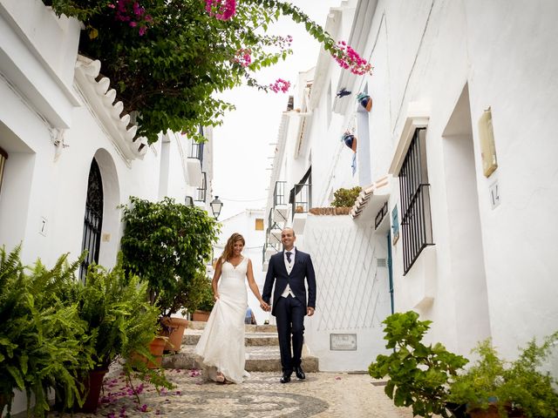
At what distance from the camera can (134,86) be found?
7312 millimetres

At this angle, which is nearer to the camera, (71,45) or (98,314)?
(98,314)

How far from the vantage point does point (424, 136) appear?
5.79m

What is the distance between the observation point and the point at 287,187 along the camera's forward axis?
83.4ft

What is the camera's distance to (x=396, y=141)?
7297 millimetres

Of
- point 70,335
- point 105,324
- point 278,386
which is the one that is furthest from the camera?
point 278,386

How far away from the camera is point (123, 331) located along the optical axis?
434cm

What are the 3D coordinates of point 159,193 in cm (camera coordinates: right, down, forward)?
(-258, -33, 1259)

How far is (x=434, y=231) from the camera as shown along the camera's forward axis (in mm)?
5320

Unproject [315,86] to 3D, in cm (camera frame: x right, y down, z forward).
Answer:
(104, -351, 1673)

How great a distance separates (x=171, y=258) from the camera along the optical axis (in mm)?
8203

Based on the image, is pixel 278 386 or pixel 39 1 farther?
pixel 278 386

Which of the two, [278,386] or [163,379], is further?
[278,386]

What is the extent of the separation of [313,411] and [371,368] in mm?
1902

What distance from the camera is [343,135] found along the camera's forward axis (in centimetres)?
1139

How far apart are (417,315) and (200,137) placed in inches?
218

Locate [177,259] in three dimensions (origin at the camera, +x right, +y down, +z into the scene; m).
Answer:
(-1.45, 0.71, 8.32)

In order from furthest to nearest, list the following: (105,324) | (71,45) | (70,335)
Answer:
(71,45)
(105,324)
(70,335)

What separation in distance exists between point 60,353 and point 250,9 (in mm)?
5287

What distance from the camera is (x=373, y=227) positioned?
30.3 ft

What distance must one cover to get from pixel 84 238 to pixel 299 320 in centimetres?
285

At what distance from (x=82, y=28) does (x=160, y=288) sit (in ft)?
11.8

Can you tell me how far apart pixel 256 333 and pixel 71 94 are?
741cm
